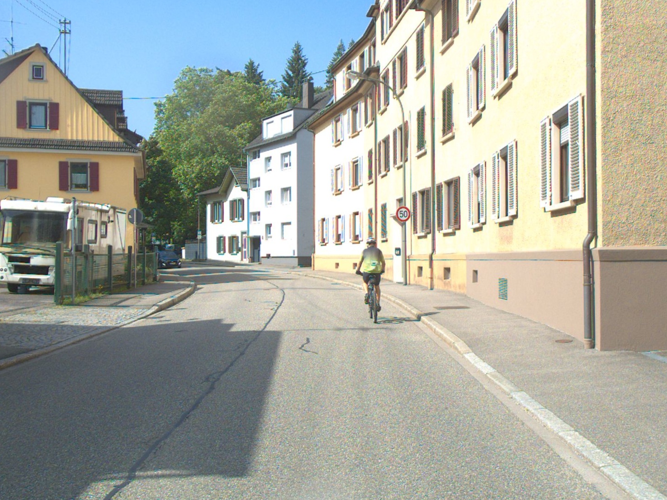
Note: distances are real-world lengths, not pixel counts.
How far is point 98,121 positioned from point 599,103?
29.2 meters

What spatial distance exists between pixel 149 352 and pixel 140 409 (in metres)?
4.81

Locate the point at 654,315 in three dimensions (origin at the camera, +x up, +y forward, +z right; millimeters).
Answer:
(-885, 10489, 4546)

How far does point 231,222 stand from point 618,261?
63120 mm

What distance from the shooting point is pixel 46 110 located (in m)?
35.0

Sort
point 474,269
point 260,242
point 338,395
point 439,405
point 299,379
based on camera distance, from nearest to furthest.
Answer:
point 439,405 → point 338,395 → point 299,379 → point 474,269 → point 260,242

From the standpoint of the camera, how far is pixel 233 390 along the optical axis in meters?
8.27

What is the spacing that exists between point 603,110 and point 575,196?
58.3 inches

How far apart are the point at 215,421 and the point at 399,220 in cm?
2249

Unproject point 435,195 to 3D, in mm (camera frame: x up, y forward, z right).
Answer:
(1787, 25541, 3511)

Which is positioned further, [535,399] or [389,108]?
[389,108]

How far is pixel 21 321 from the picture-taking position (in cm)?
1746

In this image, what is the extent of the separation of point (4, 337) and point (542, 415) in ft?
36.6

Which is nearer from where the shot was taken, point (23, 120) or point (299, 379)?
point (299, 379)

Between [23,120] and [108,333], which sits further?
[23,120]

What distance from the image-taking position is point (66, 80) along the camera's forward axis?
35.1 metres

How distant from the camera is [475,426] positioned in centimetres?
673

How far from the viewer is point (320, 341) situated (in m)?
12.8

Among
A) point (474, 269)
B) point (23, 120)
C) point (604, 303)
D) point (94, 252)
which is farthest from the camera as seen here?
point (23, 120)

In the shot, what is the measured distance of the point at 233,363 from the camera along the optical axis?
10408mm

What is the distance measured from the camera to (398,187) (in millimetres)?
31564

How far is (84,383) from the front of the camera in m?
9.30

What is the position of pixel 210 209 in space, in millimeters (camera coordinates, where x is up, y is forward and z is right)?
(3913, 76174, -12577)
